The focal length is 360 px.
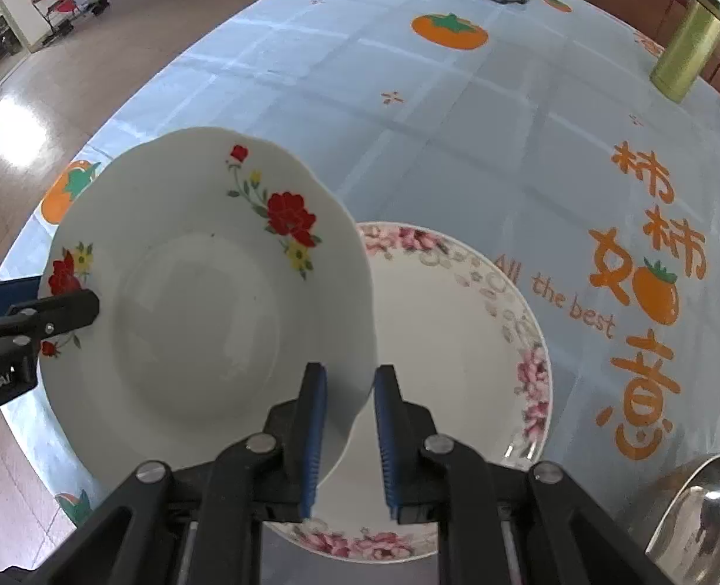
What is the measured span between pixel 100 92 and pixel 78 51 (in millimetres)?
1399

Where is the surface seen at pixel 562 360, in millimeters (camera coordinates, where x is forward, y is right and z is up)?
(199, 128, -43)

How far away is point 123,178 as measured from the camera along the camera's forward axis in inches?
5.47

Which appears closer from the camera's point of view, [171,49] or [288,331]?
[288,331]

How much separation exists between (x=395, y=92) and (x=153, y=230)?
23.8 cm

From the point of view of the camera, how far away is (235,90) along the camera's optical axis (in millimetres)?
297

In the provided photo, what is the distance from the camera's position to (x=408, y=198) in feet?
0.796

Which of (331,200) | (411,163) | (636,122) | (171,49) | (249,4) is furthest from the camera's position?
(249,4)

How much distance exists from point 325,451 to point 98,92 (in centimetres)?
265.9

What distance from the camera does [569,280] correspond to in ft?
0.713

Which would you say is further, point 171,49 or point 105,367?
point 171,49

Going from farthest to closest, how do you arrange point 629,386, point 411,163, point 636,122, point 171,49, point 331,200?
point 171,49
point 636,122
point 411,163
point 629,386
point 331,200

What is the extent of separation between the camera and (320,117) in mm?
275

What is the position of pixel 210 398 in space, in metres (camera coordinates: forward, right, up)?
(0.145, -0.066, -0.048)

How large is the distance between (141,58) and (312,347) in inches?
104.87

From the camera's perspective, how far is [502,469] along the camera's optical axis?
2.91 inches

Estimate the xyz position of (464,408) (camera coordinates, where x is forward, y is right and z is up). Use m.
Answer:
(0.177, 0.055, -0.061)

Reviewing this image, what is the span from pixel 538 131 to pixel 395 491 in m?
0.307

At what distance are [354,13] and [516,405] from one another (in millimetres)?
444

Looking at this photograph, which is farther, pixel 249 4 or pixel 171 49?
pixel 249 4

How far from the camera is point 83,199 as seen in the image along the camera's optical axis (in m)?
0.135

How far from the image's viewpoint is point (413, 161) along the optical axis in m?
0.254

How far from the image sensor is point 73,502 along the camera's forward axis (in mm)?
170
